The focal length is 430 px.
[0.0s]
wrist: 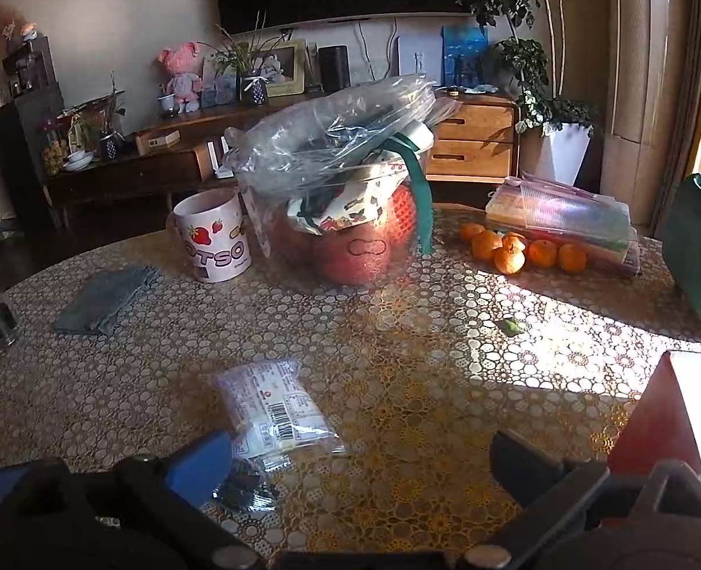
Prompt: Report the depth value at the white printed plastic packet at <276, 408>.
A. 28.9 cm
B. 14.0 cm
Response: A

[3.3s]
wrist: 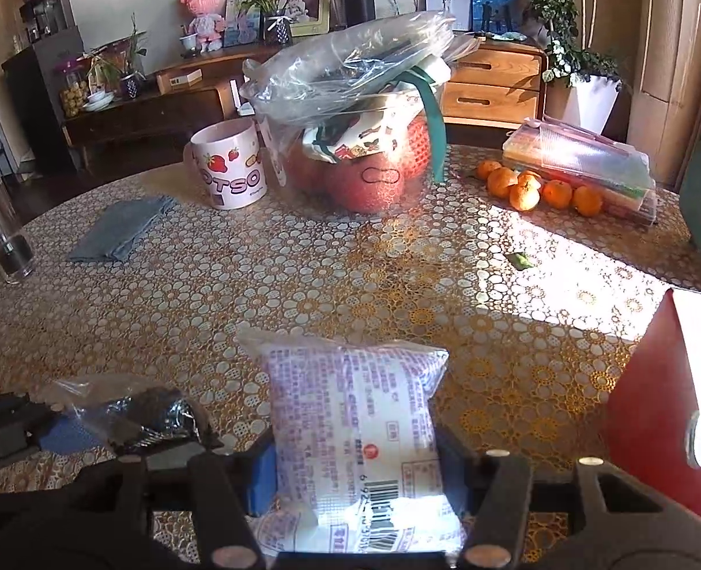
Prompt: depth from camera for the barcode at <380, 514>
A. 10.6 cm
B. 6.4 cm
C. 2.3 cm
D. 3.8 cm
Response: A

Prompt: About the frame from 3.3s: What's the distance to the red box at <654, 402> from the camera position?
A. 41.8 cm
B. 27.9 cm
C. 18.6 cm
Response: C

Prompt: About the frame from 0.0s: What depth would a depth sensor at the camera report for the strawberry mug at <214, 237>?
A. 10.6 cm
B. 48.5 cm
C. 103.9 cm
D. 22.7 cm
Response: B

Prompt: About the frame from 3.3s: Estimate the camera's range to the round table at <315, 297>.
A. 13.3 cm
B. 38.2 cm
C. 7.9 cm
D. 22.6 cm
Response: B

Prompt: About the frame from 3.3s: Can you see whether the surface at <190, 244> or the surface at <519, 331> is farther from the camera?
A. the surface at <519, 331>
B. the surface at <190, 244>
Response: B

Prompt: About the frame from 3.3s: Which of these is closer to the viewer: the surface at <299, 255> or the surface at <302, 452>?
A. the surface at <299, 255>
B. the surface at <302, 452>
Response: B

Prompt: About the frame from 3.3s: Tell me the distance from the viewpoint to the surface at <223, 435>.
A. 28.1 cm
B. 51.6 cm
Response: A

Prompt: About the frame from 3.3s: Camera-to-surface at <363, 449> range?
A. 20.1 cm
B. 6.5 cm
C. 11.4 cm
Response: C

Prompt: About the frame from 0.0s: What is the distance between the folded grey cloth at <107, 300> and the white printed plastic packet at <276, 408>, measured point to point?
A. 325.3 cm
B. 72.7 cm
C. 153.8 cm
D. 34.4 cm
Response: D

